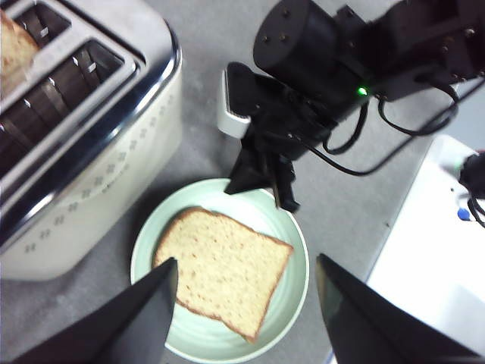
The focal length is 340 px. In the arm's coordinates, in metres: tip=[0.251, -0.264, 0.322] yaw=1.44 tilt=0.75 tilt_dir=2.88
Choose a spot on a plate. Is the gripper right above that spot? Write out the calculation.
Plate: at (201, 339)
Going straight down, the gripper lands at: (219, 302)
Error right in the picture ≈ -0.018 m
Error up in the picture ≈ -0.037 m
Picture right, in the arm's axes = (cos(yaw), sin(yaw)) = (cos(1.44), sin(1.44)) = (0.130, 0.991)
Picture up, in the arm's axes = (-sin(yaw), cos(yaw)) = (-0.991, 0.130)
Move = error right · picture right + error up · picture up = -0.018 · (0.130, 0.991) + (-0.037) · (-0.991, 0.130) = (0.034, -0.023) m
Goal = tip + move = (0.251, -0.264) + (0.034, -0.023) = (0.285, -0.287) m
Distance to move = √(0.034² + (-0.023)²) = 0.041 m
Lined up (within 0.02 m)? 0.041 ≥ 0.02, so no
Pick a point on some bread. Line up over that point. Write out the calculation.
Bread: at (231, 265)
Going straight down, the gripper lands at: (219, 302)
Error right in the picture ≈ 0.012 m
Error up in the picture ≈ 0.040 m
Picture right, in the arm's axes = (cos(yaw), sin(yaw)) = (cos(1.44), sin(1.44)) = (0.130, 0.991)
Picture up, in the arm's axes = (-sin(yaw), cos(yaw)) = (-0.991, 0.130)
Move = error right · picture right + error up · picture up = 0.012 · (0.130, 0.991) + 0.040 · (-0.991, 0.130) = (-0.038, 0.017) m
Goal = tip + move = (0.251, -0.264) + (-0.038, 0.017) = (0.213, -0.247) m
Distance to move = √((-0.038)² + 0.017²) = 0.042 m
Lined up already (within 0.02 m)? 0.042 ≥ 0.02, so no
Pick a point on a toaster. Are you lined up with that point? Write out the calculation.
Toaster: at (92, 125)
Going straight down, the gripper lands at: (219, 302)
Error right in the picture ≈ -0.103 m
Error up in the picture ≈ 0.114 m
Picture right, in the arm's axes = (cos(yaw), sin(yaw)) = (cos(1.44), sin(1.44)) = (0.130, 0.991)
Picture up, in the arm's axes = (-sin(yaw), cos(yaw)) = (-0.991, 0.130)
Move = error right · picture right + error up · picture up = -0.103 · (0.130, 0.991) + 0.114 · (-0.991, 0.130) = (-0.126, -0.087) m
Goal = tip + move = (0.251, -0.264) + (-0.126, -0.087) = (0.125, -0.351) m
Distance to move = √((-0.126)² + (-0.087)²) = 0.153 m
Lined up (within 0.02 m)? 0.153 ≥ 0.02, so no
